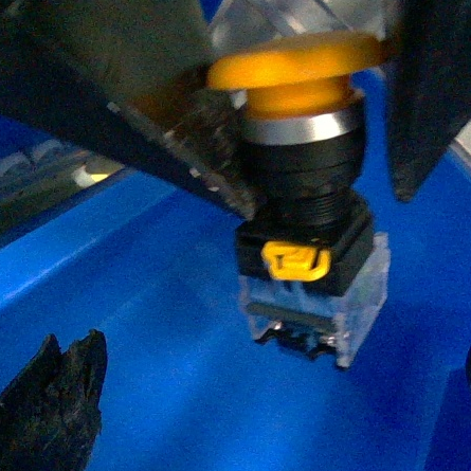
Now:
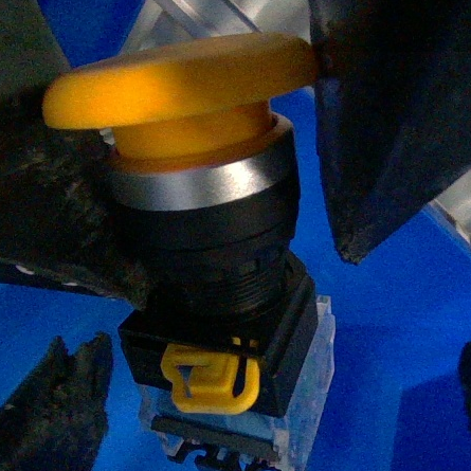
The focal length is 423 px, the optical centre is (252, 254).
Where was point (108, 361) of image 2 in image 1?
on the gripper
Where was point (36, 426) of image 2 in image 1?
on the gripper
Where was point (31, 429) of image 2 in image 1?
on the gripper
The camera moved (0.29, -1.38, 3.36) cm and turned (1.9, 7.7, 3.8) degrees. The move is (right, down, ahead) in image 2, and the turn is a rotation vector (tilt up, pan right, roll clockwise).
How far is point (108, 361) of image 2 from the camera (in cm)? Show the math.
In image 1: it moves with the camera, so can't triangulate
Depth by eye ≈ 9.0 cm
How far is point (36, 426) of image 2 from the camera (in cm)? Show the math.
In image 1: it moves with the camera, so can't triangulate
Depth by eye ≈ 7.2 cm
